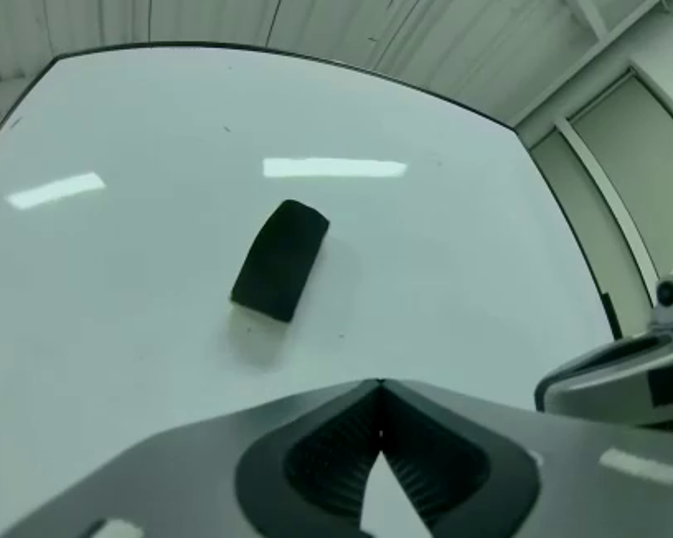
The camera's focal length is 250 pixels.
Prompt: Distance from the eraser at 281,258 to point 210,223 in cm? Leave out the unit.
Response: 7.9

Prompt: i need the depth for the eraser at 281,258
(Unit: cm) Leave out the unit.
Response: 20.6

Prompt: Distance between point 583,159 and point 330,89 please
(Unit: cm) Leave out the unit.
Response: 191.9

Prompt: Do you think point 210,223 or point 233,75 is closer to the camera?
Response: point 210,223

